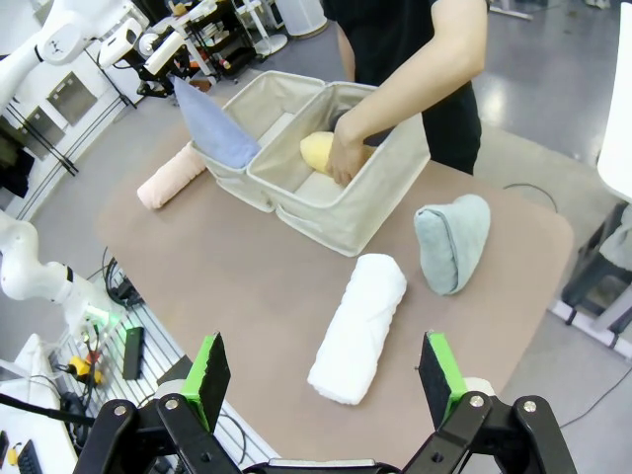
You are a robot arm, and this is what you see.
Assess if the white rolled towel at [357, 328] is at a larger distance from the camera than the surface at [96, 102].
No.

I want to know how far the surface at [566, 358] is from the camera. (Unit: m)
Approx. 1.139 m.

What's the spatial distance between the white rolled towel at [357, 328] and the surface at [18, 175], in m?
Approx. 4.358 m.

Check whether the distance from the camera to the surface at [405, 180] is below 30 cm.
No.

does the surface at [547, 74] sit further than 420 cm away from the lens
No.

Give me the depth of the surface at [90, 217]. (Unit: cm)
Approx. 270.1 cm.

